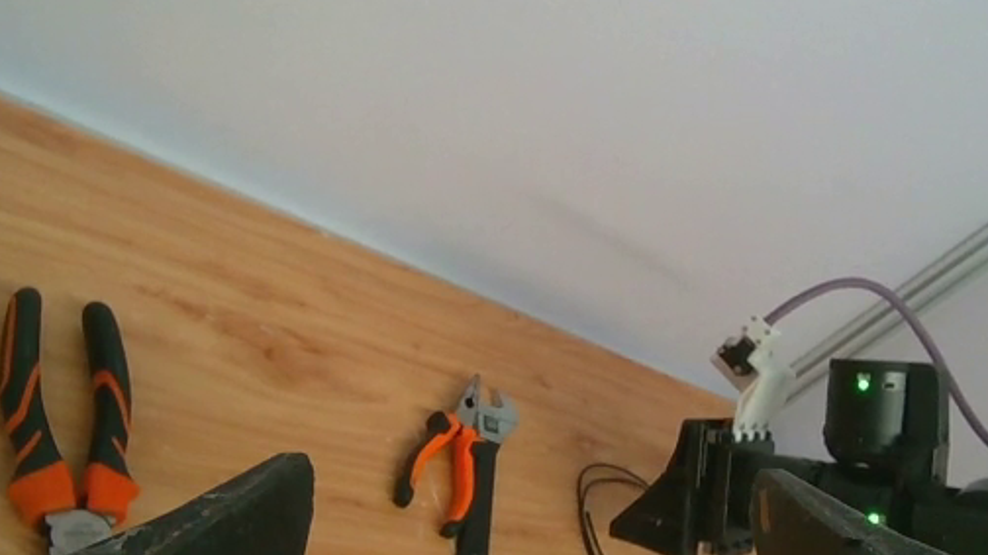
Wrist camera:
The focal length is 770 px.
If the gripper were to line up with the pliers at column 73, row 516, would it shift left or right?

Left

